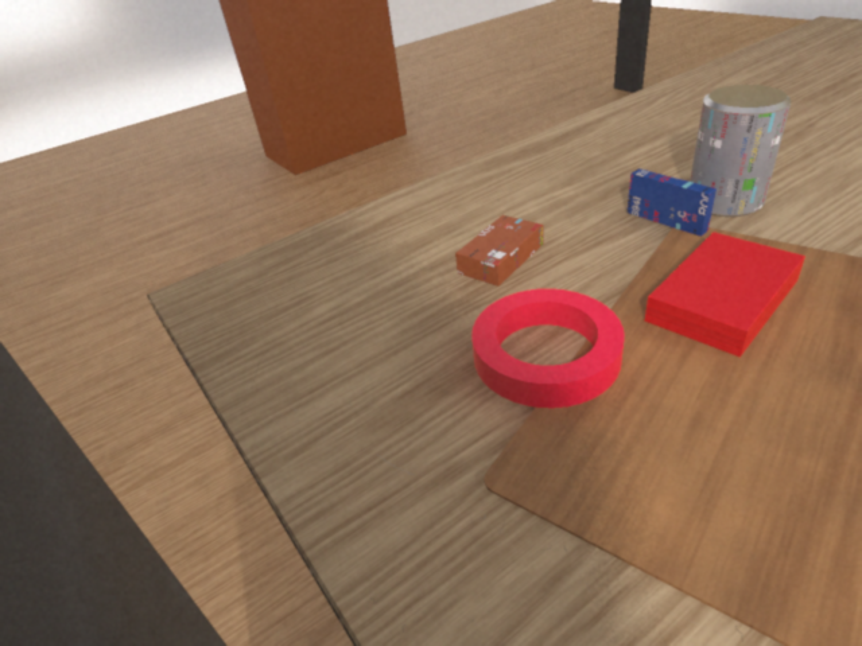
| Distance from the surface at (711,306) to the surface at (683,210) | 16.0 centimeters |
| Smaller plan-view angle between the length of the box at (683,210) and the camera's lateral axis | 49° |
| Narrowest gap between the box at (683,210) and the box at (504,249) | 10.3 centimeters |
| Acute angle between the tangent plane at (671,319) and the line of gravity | 0° |
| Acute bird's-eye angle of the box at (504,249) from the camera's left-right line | 52° |
